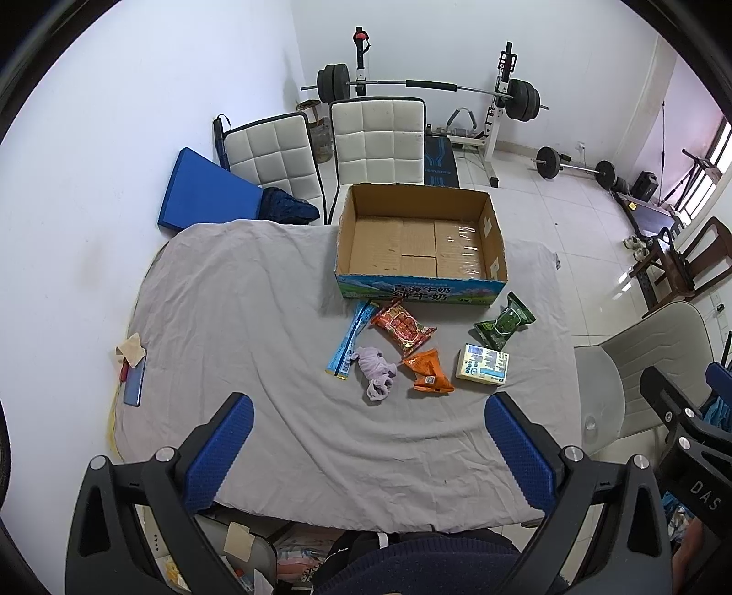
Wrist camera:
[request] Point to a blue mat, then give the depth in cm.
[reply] (206, 192), 79.7 cm
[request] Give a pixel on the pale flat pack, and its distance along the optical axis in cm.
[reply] (483, 365), 47.8 cm
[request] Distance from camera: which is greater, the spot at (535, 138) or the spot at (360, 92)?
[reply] The spot at (535, 138)
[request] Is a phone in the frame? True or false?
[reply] True
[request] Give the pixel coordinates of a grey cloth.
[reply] (238, 321)
